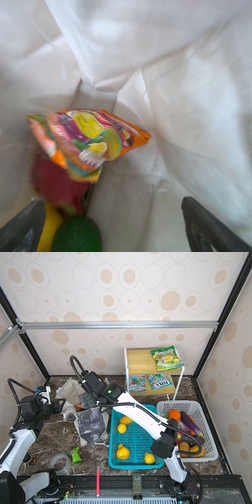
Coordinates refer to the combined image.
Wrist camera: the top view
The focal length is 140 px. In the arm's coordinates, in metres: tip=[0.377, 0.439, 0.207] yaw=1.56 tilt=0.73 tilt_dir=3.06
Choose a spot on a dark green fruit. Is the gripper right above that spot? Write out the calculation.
Dark green fruit: at (78, 233)
Going straight down, the gripper lands at: (106, 181)
Error right in the picture: about -0.037 m
Error up in the picture: about -0.056 m
Picture right, in the arm's axes = (cos(yaw), sin(yaw)) = (cos(1.56), sin(1.56)) = (0.011, 1.000)
Picture up, in the arm's axes = (-sin(yaw), cos(yaw)) = (-1.000, 0.011)
Move = error right * picture right + error up * picture up = -0.037 * (0.011, 1.000) + (-0.056) * (-1.000, 0.011) = (0.056, -0.038) m
New position = tip + move = (0.377, 0.439) + (0.056, -0.038) = (0.433, 0.401) m
Distance to move = sqrt(0.056^2 + (-0.038)^2) = 0.068 m
Lined up (within 0.02 m)? 0.068 >= 0.02, so no
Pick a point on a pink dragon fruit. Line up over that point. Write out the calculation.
Pink dragon fruit: at (58, 183)
Going straight down, the gripper lands at: (106, 181)
Error right in the picture: about -0.065 m
Error up in the picture: about 0.003 m
Picture right, in the arm's axes = (cos(yaw), sin(yaw)) = (cos(1.56), sin(1.56)) = (0.011, 1.000)
Picture up, in the arm's axes = (-sin(yaw), cos(yaw)) = (-1.000, 0.011)
Move = error right * picture right + error up * picture up = -0.065 * (0.011, 1.000) + 0.003 * (-1.000, 0.011) = (-0.004, -0.065) m
New position = tip + move = (0.377, 0.439) + (-0.004, -0.065) = (0.373, 0.374) m
Distance to move = sqrt((-0.004)^2 + (-0.065)^2) = 0.065 m
Already lined up (within 0.02 m)? 0.065 >= 0.02, so no
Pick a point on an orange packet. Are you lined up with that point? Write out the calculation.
Orange packet: at (93, 140)
Going straight down, the gripper lands at: (106, 181)
Error right in the picture: about -0.018 m
Error up in the picture: about 0.051 m
Picture right, in the arm's axes = (cos(yaw), sin(yaw)) = (cos(1.56), sin(1.56)) = (0.011, 1.000)
Picture up, in the arm's axes = (-sin(yaw), cos(yaw)) = (-1.000, 0.011)
Move = error right * picture right + error up * picture up = -0.018 * (0.011, 1.000) + 0.051 * (-1.000, 0.011) = (-0.051, -0.017) m
New position = tip + move = (0.377, 0.439) + (-0.051, -0.017) = (0.326, 0.422) m
Distance to move = sqrt((-0.051)^2 + (-0.017)^2) = 0.054 m
Lined up (within 0.02 m)? 0.054 >= 0.02, so no
